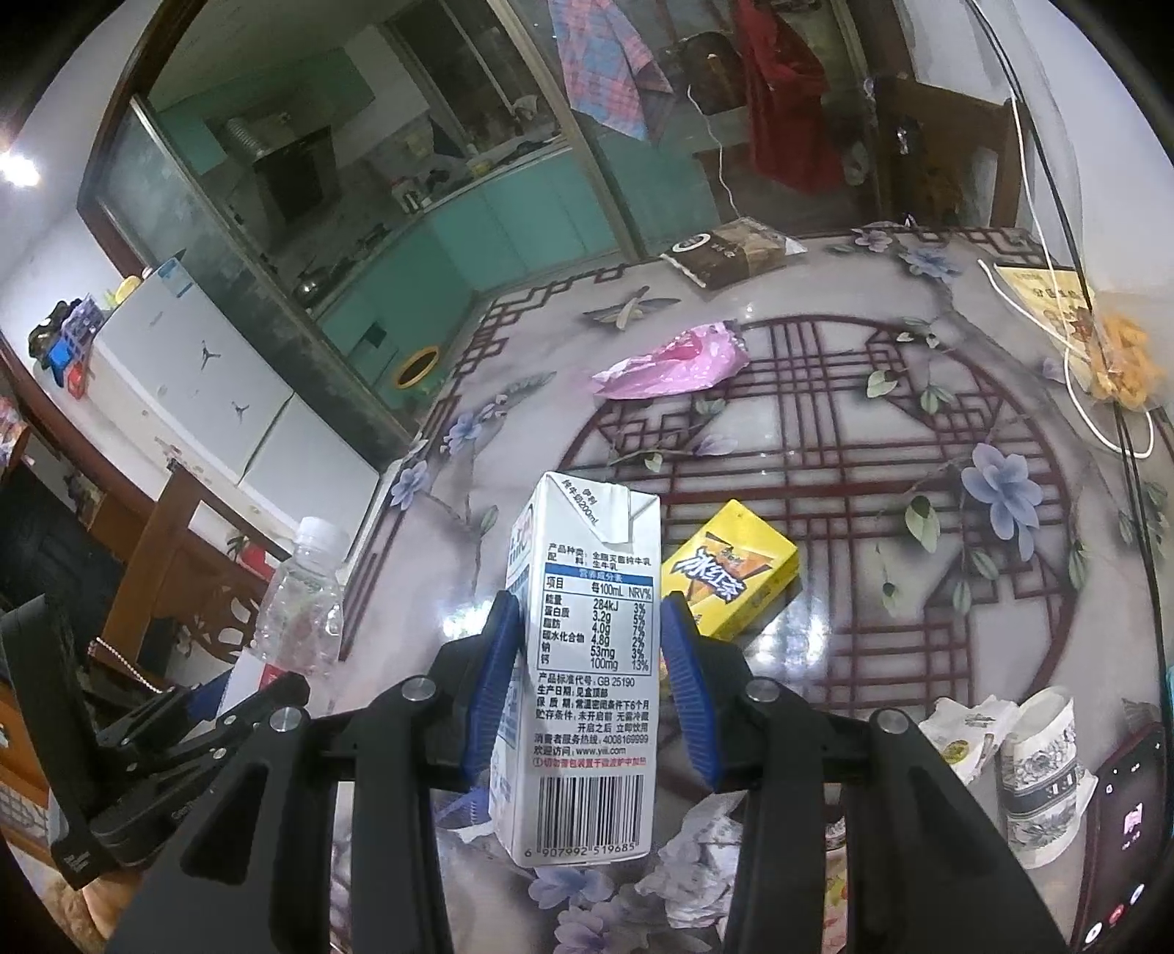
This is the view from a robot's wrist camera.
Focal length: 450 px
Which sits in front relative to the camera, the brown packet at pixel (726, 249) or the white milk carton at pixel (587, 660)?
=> The white milk carton.
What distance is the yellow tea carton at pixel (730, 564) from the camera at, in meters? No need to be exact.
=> 0.25 meters.
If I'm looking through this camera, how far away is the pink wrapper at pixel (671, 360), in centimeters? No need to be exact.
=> 39 centimeters.
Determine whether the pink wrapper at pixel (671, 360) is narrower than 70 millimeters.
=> Yes.
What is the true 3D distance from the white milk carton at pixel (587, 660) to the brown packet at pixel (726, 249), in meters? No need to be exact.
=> 0.51 meters.
